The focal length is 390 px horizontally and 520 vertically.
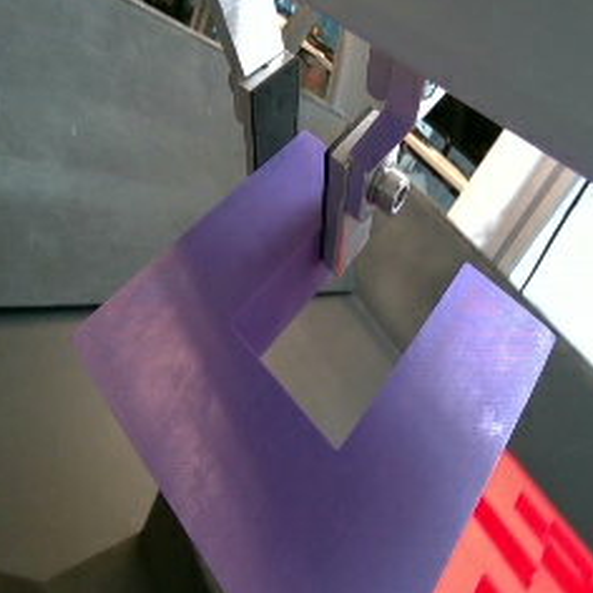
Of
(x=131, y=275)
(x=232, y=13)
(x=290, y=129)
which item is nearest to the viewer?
(x=232, y=13)

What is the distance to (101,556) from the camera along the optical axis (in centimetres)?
20.1

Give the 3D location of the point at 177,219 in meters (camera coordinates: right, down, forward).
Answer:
(-0.113, -0.055, 0.369)

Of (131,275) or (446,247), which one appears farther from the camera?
(446,247)

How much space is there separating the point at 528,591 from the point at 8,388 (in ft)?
1.282

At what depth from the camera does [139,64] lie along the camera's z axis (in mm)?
350

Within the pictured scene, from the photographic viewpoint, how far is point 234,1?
172 mm

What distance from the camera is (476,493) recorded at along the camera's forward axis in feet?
0.441

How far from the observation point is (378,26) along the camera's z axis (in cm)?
10.6

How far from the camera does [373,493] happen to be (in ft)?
0.434

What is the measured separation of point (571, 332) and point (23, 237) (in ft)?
2.154

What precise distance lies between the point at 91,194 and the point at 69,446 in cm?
15.2

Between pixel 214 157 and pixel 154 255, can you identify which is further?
pixel 214 157

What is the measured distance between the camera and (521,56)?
8.6cm

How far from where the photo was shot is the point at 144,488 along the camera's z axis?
0.243m

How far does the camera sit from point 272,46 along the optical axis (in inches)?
7.57

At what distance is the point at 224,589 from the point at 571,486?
477 millimetres

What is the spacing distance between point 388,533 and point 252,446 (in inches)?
1.97

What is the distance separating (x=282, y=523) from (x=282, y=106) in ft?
0.502

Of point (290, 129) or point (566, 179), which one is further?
point (566, 179)

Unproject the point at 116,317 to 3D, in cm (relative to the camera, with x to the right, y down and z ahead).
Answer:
(-7.4, 0.7, 16.0)

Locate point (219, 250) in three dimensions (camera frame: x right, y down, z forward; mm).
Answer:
(-35, -16, 177)

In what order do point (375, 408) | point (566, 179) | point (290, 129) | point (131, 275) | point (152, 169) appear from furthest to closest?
point (566, 179) > point (152, 169) > point (131, 275) > point (290, 129) > point (375, 408)
